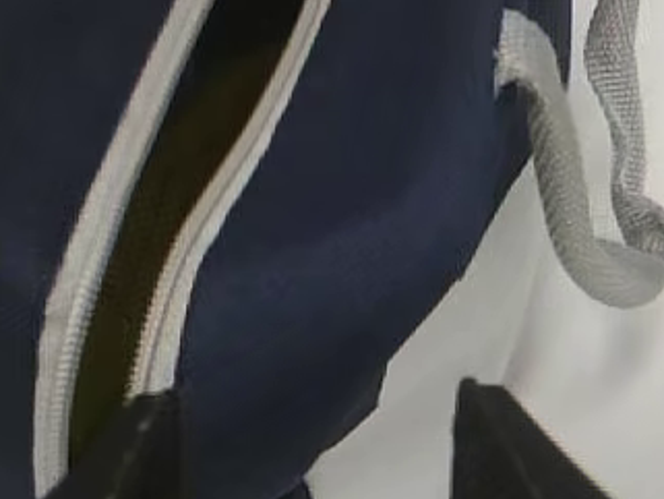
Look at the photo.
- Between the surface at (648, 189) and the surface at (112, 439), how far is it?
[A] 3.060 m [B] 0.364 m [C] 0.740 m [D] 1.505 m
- B
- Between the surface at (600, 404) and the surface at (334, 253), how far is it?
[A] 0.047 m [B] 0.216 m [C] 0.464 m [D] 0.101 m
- B
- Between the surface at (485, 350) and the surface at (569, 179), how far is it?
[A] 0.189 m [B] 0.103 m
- B
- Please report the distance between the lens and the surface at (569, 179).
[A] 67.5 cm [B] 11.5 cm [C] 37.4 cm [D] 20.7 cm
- D
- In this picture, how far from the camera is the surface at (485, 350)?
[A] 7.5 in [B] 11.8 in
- B
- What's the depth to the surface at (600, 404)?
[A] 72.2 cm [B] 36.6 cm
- B
